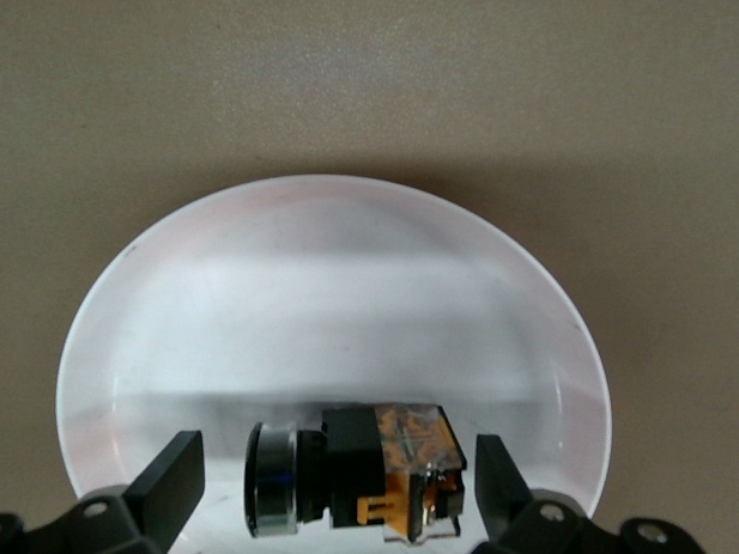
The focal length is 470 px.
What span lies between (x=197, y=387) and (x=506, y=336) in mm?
113

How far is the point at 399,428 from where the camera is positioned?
155mm

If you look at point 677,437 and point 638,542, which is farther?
point 677,437

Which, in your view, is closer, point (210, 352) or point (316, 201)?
point (316, 201)

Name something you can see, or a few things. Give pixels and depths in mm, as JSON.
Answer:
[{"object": "orange switch", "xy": [375, 476], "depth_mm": 138}, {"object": "pink plate", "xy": [335, 288], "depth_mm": 159}]

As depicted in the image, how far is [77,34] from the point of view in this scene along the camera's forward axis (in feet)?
0.47

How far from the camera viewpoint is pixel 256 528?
0.14 meters

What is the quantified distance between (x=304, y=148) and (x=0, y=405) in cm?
15.7

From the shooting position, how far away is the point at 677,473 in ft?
0.57

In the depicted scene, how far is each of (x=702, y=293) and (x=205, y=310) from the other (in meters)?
0.17

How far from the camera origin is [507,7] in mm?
133

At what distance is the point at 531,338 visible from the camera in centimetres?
15.6

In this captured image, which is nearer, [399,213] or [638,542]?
[638,542]

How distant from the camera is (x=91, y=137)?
15.0cm

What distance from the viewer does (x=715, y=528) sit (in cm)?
17.8

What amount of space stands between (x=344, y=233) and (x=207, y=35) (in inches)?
2.87

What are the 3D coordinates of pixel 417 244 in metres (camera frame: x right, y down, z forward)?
(0.016, -0.011, 0.151)

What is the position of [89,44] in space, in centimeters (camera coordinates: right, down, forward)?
(-8.6, -7.2, 14.2)
